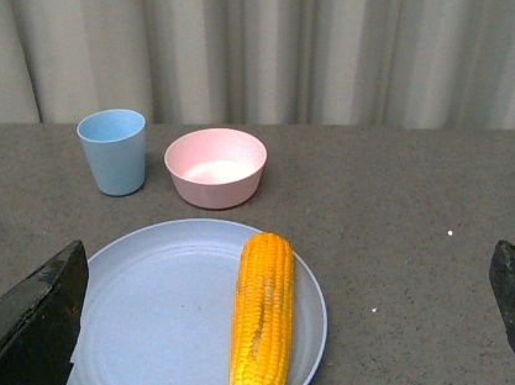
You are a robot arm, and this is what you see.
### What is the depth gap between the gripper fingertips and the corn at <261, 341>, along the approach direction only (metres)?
roughly 0.162 metres

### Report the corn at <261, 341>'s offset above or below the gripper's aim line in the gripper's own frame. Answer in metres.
down 0.235 metres

